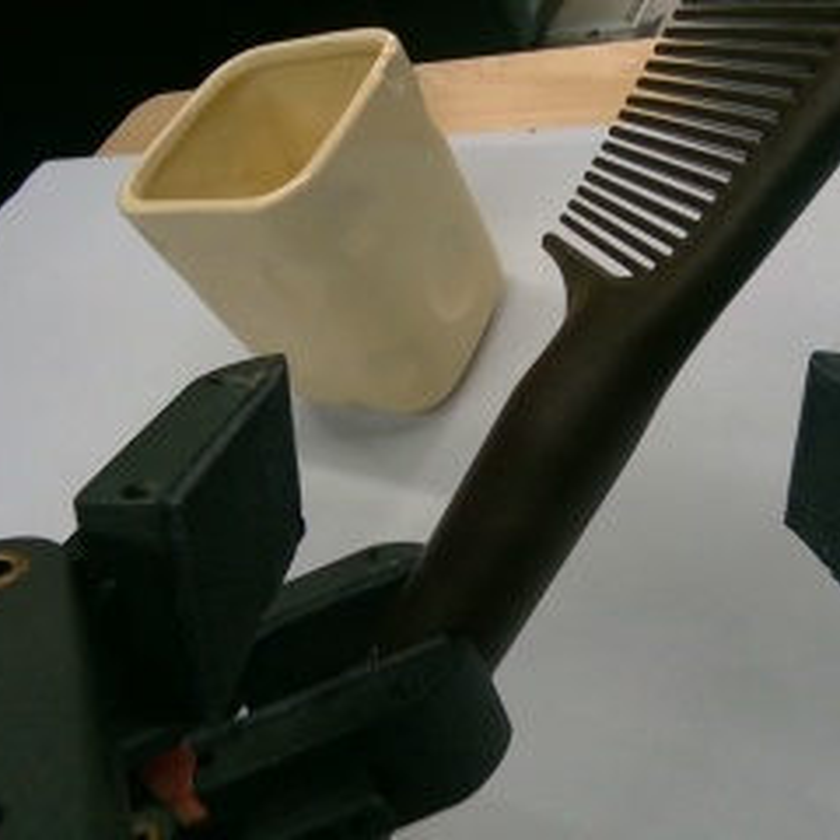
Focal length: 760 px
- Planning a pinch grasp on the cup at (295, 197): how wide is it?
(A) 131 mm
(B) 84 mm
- (A) 131 mm
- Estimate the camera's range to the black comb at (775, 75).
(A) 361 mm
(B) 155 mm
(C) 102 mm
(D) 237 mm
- (C) 102 mm
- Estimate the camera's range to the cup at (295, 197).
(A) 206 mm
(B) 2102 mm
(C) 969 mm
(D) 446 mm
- (A) 206 mm
